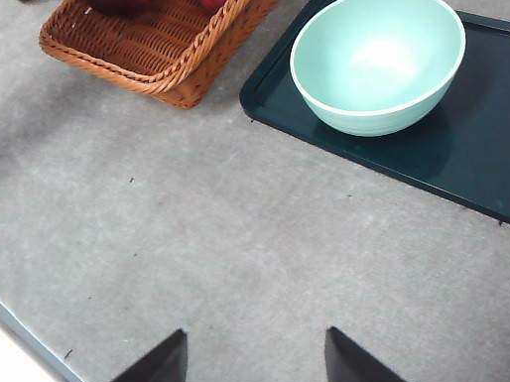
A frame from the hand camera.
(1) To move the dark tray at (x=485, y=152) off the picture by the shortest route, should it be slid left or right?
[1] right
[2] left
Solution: [1] right
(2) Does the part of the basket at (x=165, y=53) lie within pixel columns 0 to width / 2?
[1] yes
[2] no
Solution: [1] yes
